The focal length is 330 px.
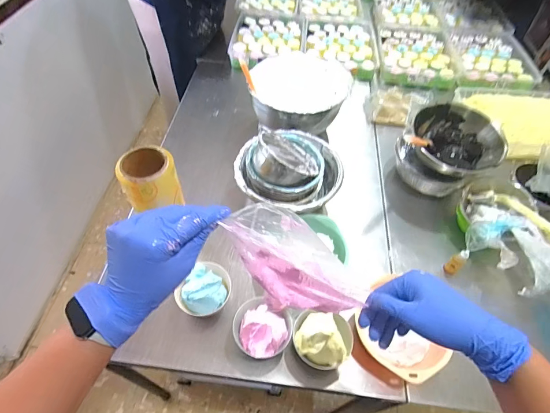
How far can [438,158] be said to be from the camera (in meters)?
0.831

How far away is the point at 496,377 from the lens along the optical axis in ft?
0.960

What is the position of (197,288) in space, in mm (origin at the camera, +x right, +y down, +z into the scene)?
(-160, 168, 669)

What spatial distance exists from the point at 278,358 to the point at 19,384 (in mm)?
473

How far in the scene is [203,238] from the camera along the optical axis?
0.317 meters

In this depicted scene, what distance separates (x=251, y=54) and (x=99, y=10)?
830 millimetres

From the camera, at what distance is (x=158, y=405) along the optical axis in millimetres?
1195

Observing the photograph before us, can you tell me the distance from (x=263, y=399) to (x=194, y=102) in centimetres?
111.2

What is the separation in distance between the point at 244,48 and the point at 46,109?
2.606ft

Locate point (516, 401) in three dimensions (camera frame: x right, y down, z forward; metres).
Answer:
(0.211, 0.171, 0.289)

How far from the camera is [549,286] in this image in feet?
2.224

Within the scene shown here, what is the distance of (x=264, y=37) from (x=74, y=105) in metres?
0.857

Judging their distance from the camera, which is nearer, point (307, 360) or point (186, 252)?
point (186, 252)

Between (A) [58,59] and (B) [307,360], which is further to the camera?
(A) [58,59]

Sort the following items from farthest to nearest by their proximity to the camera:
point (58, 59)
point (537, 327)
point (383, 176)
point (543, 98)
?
point (58, 59), point (543, 98), point (383, 176), point (537, 327)

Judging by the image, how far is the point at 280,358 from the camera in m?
0.656

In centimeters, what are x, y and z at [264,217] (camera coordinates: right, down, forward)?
(-1.1, 1.2, 35.0)

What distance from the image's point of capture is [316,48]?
1266mm

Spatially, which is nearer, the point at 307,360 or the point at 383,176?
the point at 307,360

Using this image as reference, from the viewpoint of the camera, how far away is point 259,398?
122.2 centimetres

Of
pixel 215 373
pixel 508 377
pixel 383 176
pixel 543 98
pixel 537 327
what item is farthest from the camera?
pixel 543 98

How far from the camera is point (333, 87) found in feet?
2.977

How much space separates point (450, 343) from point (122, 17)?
1.954 meters
